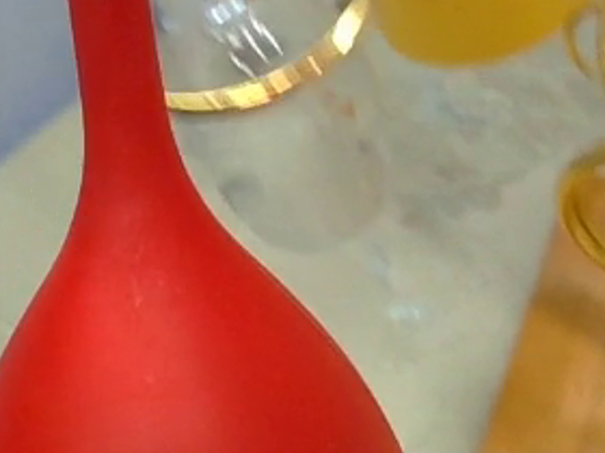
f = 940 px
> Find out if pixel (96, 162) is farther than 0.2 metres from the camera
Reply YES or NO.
NO
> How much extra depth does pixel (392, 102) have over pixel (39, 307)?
around 0.502 metres
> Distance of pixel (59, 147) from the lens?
around 0.685 metres
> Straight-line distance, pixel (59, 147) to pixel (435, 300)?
around 0.315 metres
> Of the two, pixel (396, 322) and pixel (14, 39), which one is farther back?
pixel (14, 39)
